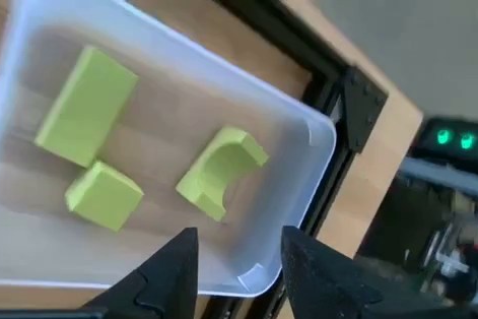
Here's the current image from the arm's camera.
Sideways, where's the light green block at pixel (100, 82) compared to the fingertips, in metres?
Something like 0.072 m left.
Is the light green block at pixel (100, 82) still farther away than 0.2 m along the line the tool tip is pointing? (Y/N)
N
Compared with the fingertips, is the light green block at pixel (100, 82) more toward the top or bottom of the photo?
The light green block at pixel (100, 82) is closer to the top edge than the fingertips.
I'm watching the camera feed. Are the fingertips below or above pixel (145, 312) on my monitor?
The fingertips appear above pixel (145, 312) in the 2D image.
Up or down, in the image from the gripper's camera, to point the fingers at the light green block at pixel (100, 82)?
In the picture, up.
